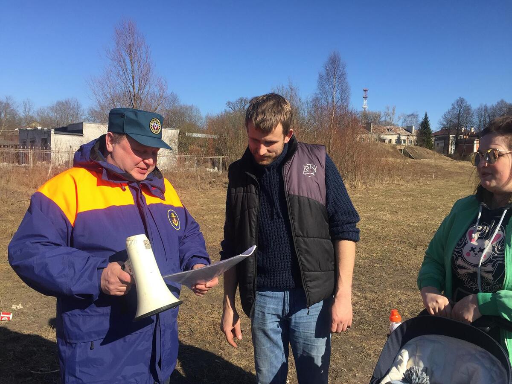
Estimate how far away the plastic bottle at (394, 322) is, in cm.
298.8
